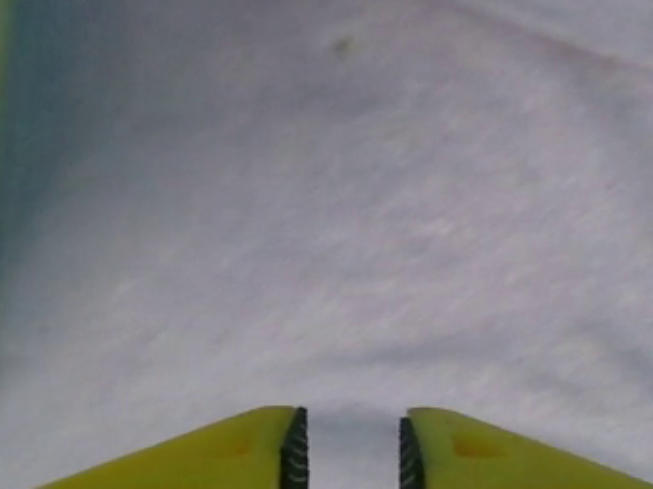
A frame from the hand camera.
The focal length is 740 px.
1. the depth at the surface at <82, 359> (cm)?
Estimated at 15.1 cm.
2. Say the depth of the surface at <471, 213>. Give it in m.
Depth: 0.183 m.
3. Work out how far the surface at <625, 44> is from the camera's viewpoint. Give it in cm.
Close to 18.8 cm.
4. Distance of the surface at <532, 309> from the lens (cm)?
That's 20.3 cm.
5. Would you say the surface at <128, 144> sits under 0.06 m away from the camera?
Nope.
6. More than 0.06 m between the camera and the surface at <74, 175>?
Yep.
